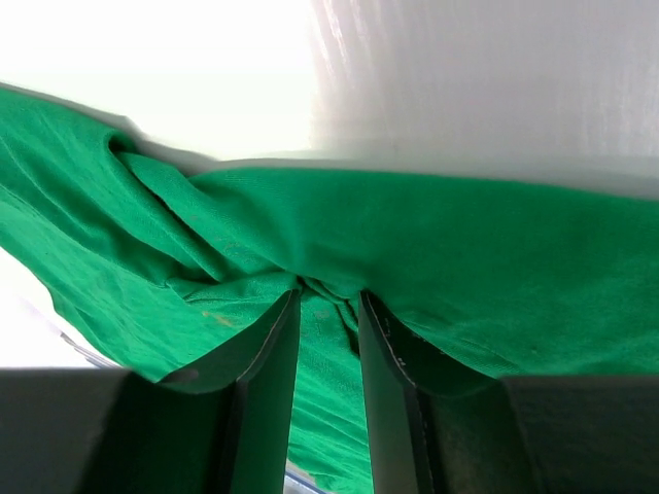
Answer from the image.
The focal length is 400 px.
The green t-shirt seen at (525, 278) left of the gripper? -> no
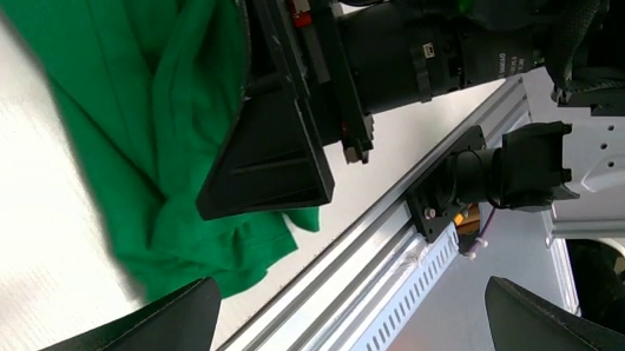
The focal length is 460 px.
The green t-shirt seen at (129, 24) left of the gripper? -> yes
